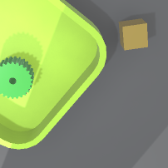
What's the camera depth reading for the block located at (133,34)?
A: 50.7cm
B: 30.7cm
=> B
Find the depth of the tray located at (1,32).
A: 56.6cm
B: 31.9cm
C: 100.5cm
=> B
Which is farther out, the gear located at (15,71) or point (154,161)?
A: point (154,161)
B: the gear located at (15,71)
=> A
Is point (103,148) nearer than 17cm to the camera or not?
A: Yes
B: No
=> B
